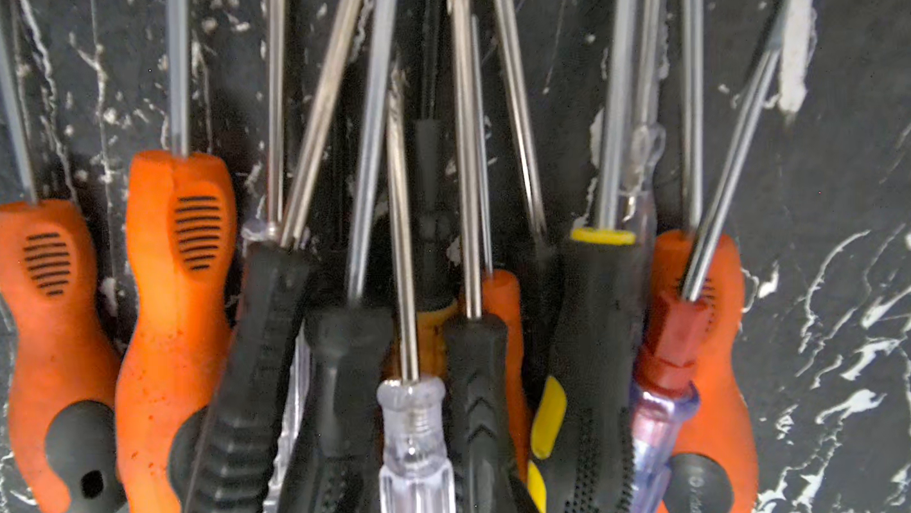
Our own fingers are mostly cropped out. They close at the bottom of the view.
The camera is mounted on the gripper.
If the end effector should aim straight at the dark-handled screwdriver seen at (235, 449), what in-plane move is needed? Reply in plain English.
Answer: Jog 0.042 metres to the left and 0.015 metres up.
